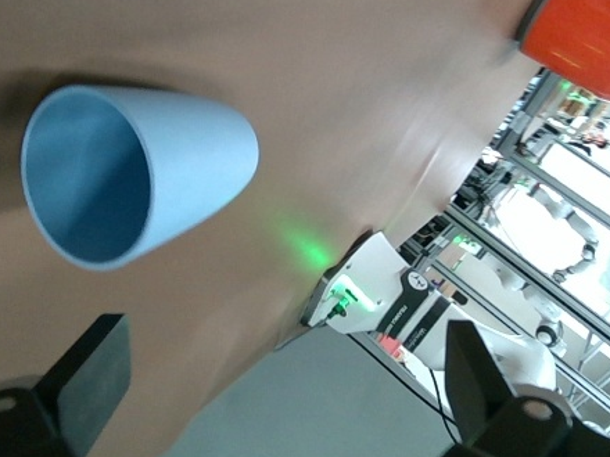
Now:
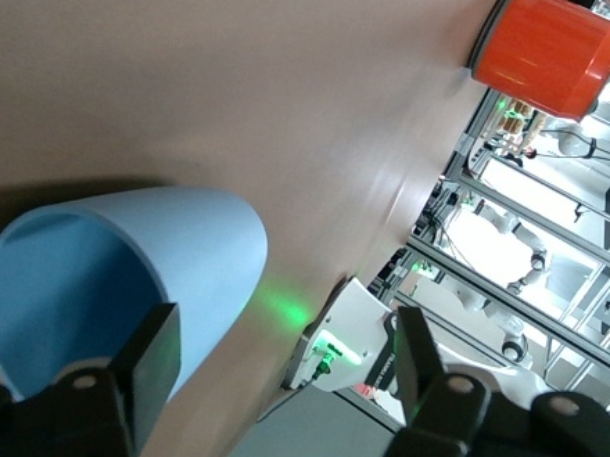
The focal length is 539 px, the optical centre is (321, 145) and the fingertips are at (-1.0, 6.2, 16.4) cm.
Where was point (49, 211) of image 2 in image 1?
[76, 91]
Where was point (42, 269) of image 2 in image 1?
[69, 142]
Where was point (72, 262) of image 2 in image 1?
[94, 142]
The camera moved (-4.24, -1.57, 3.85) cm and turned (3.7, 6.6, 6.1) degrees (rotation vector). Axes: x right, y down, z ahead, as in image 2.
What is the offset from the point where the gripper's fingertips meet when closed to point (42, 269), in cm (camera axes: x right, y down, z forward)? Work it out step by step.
Match in image 1: (69, 142)
Lens distortion: small
Corrected for the turn = (69, 142) rotated by (-3.7, -6.6, -6.1) degrees = (-9, 210)
Disparity in y = 210 - 269 = -59 px
Pixels from centre = 210 - 145 = 65 px
Depth = (focal length × move down - pixels from centre × move ahead) / disparity = (539 × (-1.57) - 65 × 3.85) / (-59) = (-846.23 - 250.25) / (-59) = -1096.48 / (-59) = 18.6 cm
Right of the camera = (x - centre x) × depth / focal length = (42 - 321) × 18.6 / 539 = -9.6 cm
Down from the camera = (y - centre y) × depth / focal length = (269 - 145) × 18.6 / 539 = 4.3 cm
Offset = (right, down, depth) - fingertips = (-9.6, 4.3, 18.6) - (-1.0, 6.2, 16.4) = (-8.6, -1.9, 2.2) cm
Is that point where the fingertips would close? no
